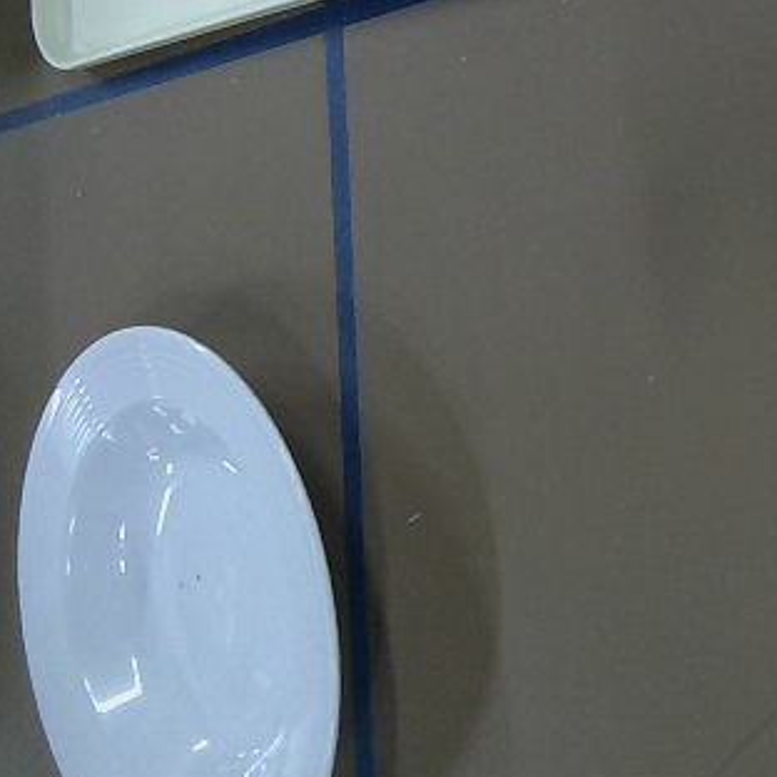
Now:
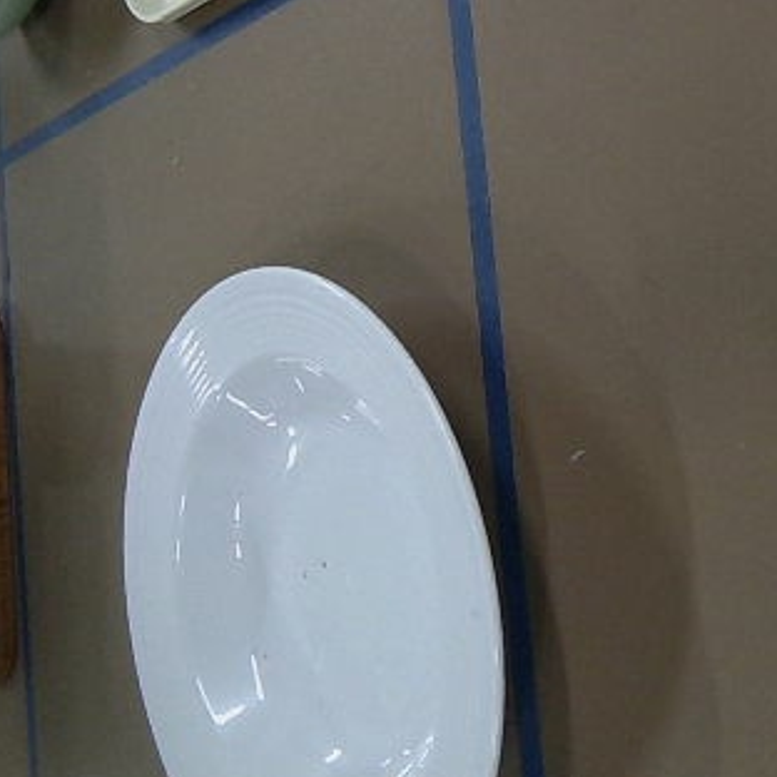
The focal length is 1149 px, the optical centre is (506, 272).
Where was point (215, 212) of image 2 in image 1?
[114, 250]
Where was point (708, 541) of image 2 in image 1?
[510, 604]
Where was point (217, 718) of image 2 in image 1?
[99, 706]
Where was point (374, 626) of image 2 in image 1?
[238, 638]
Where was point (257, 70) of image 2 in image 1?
[158, 131]
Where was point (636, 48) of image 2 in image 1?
[480, 191]
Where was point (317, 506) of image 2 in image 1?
[194, 530]
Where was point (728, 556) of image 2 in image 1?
[524, 618]
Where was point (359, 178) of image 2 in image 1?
[245, 247]
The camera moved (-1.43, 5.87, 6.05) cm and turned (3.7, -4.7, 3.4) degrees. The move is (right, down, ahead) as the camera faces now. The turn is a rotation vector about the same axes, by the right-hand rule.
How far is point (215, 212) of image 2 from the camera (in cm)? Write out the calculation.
Same point in image 1: (114, 250)
Lens distortion: small
With the camera's turn undone = (114, 250) rotated by (-3.7, 4.7, -3.4) degrees = (218, 344)
Disparity in y = 344 − 212 = 132 px
Pixels from centre = 344 − 272 = 72 px
Depth = (focal length × move down − pixels from centre × move ahead) ÷ disparity = (1149 × 5.87 − 72 × 6.05) ÷ 132 = (6744.63 − 435.6) ÷ 132 = 6309.03 ÷ 132 = 47.8 cm
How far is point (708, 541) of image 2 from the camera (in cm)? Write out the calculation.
Same point in image 1: (510, 604)
Lens distortion: small
With the camera's turn undone = (510, 604) rotated by (-3.7, 4.7, -3.4) degrees = (628, 684)
Disparity in y = 684 − 541 = 143 px
Pixels from centre = 684 − 272 = 412 px
Depth = (focal length × move down − pixels from centre × move ahead) ÷ disparity = (1149 × 5.87 − 412 × 6.05) ÷ 143 = (6744.63 − 2492.6) ÷ 143 = 4252.03 ÷ 143 = 29.7 cm
